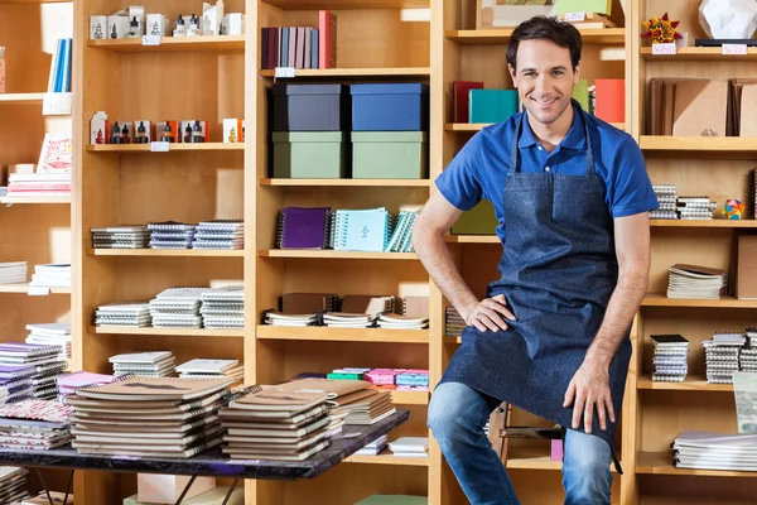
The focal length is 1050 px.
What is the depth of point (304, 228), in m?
4.551
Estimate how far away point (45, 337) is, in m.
4.844
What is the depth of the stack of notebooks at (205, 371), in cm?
460.5
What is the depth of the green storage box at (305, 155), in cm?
445.3
